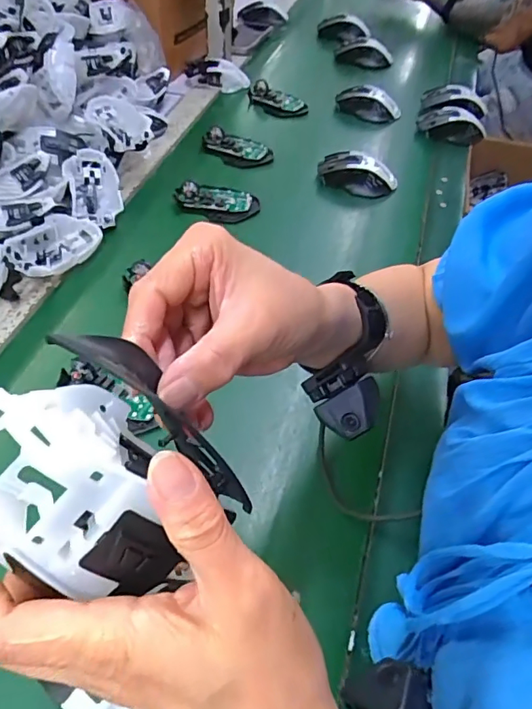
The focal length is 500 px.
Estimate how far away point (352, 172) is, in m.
0.712
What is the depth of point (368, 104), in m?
0.856
